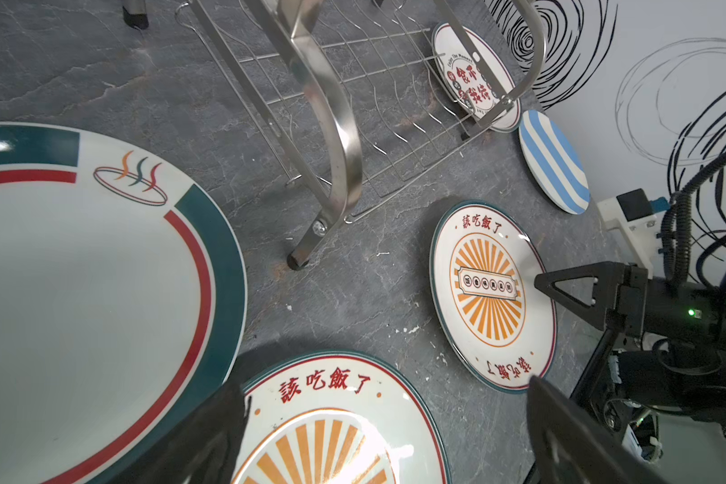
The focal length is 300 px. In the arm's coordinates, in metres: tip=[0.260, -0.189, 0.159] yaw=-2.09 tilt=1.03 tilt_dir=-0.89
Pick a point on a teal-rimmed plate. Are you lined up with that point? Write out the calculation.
Teal-rimmed plate: pixel (76, 294)
Going straight down, the gripper lands at: (278, 386)
Offset right in the image ≈ -0.117 m
Offset up in the image ≈ 0.046 m
Image right, in the arm's axes = (cos(yaw), sin(yaw)) = (cos(-2.09), sin(-2.09)) = (-0.496, -0.868)
Image up, in the arm's axes = (-sin(yaw), cos(yaw)) = (0.868, -0.496)
Move = offset right × image right + offset up × image up = -0.117 × (-0.496, -0.868) + 0.046 × (0.868, -0.496) = (0.098, 0.079) m
New position = tip + move = (0.260, -0.189) + (0.098, 0.079) = (0.358, -0.110) m
Distance to move = √(0.098² + 0.079²) = 0.126 m
Lined up (within 0.02 m)? 0.126 ≥ 0.02, so no
